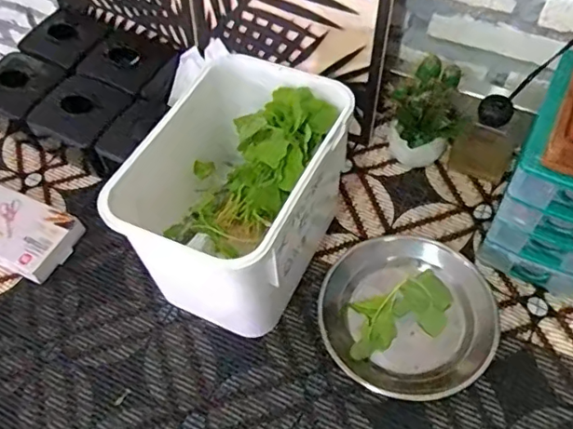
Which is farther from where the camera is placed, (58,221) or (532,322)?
(58,221)

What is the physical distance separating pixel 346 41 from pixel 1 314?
583 millimetres

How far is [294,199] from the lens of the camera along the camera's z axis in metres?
0.556

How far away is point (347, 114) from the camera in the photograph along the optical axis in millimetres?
616

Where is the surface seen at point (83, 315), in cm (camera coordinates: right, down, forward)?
(-26.1, 13.0, 70.4)

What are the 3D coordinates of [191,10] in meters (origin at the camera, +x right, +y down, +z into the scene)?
(-0.142, -0.305, 0.824)

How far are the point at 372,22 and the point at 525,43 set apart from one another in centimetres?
19.8

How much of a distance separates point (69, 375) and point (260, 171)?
0.340m

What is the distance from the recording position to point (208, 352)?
67.3 centimetres

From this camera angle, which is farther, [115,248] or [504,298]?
[115,248]

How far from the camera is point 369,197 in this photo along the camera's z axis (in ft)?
2.599

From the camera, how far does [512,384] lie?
24.93 inches

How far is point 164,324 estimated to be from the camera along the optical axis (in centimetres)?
69.5

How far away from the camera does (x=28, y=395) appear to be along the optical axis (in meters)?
0.657

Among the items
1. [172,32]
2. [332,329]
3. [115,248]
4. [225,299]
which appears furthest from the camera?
[172,32]

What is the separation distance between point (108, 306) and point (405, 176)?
0.451 metres

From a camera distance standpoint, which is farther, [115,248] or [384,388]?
[115,248]

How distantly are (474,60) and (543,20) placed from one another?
104mm

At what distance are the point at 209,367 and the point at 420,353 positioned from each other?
25.4 centimetres

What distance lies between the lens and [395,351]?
2.156 ft

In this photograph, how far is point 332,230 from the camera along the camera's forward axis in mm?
765

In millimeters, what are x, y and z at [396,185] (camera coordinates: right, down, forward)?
(160, -42, 800)

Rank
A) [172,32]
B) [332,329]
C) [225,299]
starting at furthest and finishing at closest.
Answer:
[172,32] > [332,329] > [225,299]
